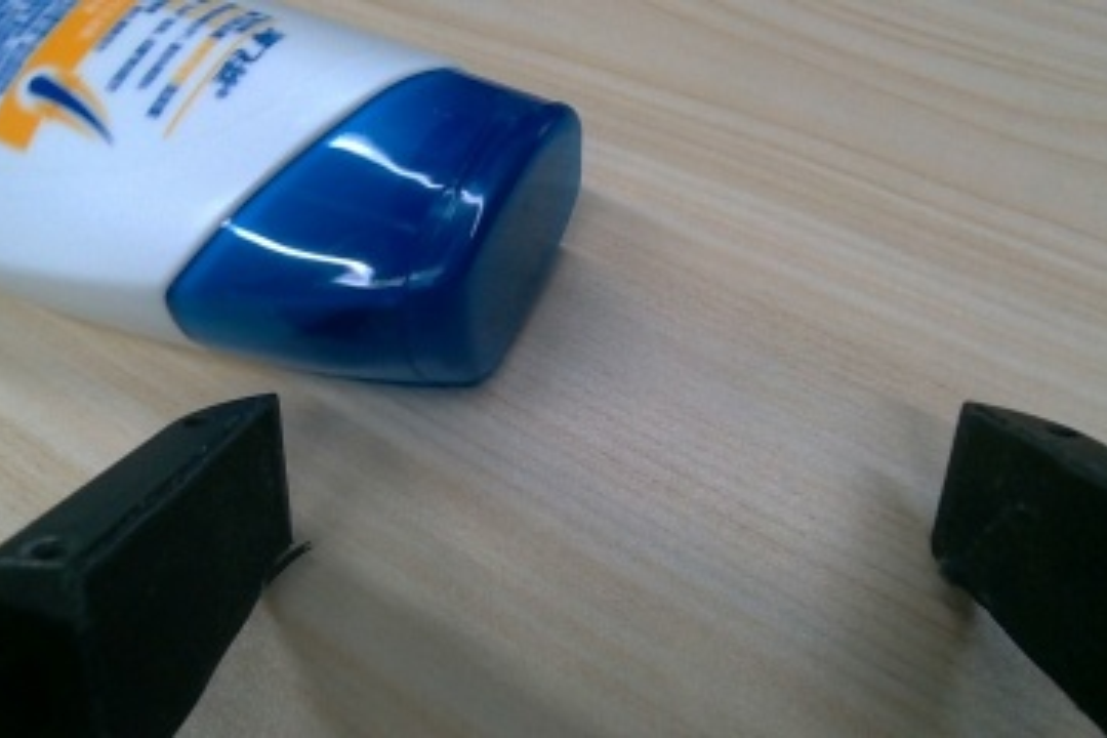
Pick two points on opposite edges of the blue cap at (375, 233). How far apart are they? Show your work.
Physical size ≈ 4.3 cm
Opposite edges: (331, 371), (427, 73)
Apparent size = √((427 - 331)² + (371 - 73)²) = 313 px
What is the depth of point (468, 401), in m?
0.11
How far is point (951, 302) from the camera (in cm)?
11.5
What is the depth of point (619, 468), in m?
0.10
